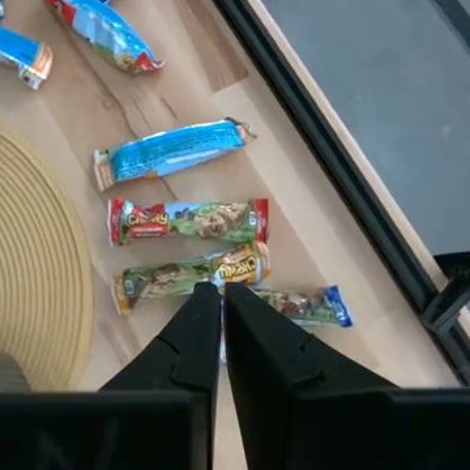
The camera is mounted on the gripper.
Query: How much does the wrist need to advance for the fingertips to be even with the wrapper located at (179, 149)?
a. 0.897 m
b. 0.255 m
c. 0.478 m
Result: b
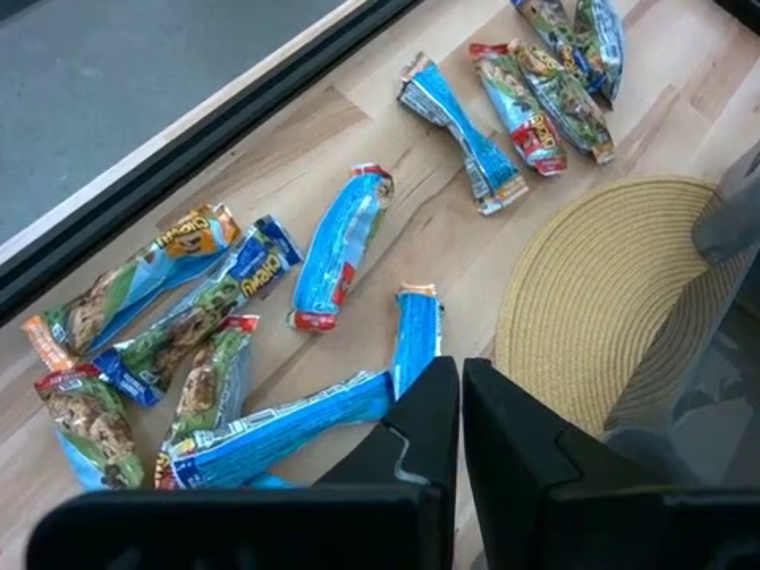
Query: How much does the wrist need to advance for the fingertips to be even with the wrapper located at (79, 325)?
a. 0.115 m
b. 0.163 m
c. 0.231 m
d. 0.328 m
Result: b
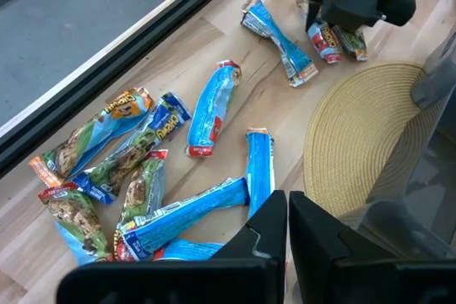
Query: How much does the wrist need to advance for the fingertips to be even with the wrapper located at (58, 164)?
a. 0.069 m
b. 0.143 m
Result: b
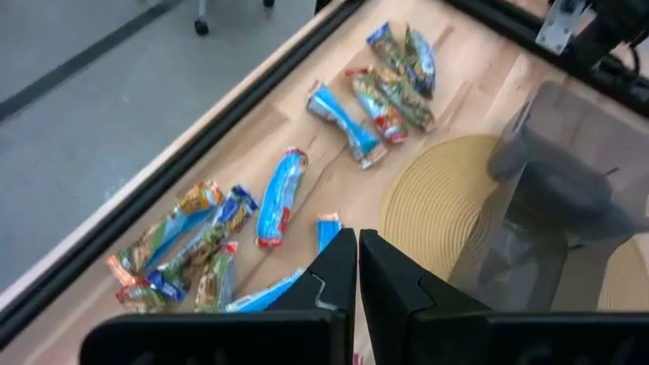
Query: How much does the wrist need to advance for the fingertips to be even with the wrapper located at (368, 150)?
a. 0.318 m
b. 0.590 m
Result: a
